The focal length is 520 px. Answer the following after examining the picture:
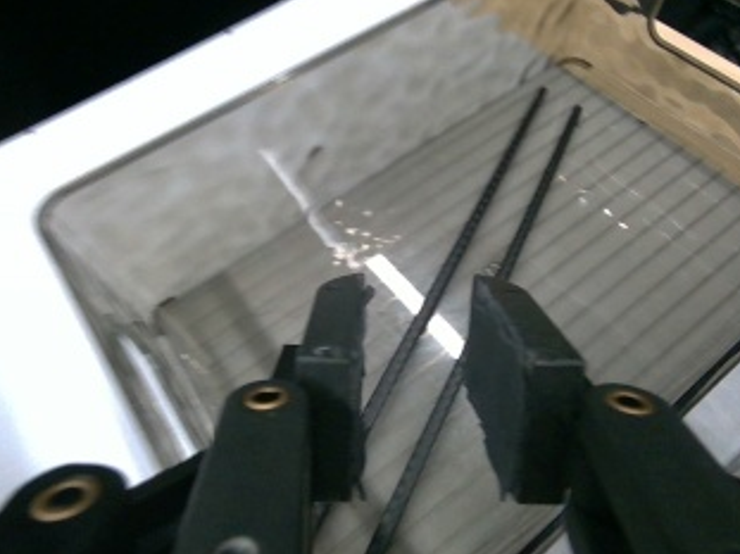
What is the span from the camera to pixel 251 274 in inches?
8.86

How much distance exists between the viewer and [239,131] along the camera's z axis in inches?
7.23

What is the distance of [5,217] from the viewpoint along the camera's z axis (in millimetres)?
252

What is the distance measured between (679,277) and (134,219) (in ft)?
0.695

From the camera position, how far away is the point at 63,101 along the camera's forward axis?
0.333 metres

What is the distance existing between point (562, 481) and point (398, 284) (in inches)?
5.76

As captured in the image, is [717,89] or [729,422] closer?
[729,422]

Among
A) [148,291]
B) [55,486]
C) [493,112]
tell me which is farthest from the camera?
[493,112]

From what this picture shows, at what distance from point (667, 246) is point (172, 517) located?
21.8 centimetres

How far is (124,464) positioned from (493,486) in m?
0.135

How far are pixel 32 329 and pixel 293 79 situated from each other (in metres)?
0.156

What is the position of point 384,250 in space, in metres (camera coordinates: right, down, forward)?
(0.006, -0.011, 0.226)

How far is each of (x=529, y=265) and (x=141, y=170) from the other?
0.153m

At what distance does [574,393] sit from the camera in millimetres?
73

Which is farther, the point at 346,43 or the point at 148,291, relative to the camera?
the point at 148,291

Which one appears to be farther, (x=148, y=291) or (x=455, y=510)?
(x=148, y=291)

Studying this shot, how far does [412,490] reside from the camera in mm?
179

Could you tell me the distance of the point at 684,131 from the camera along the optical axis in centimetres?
24.4

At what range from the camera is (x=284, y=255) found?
0.749ft

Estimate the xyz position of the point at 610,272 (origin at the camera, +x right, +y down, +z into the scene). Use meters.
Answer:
(0.099, -0.002, 0.214)

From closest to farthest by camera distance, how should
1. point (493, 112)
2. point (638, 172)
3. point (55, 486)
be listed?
point (55, 486)
point (638, 172)
point (493, 112)

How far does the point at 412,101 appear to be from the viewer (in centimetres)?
22.8

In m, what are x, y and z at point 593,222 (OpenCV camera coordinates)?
(0.097, -0.024, 0.225)
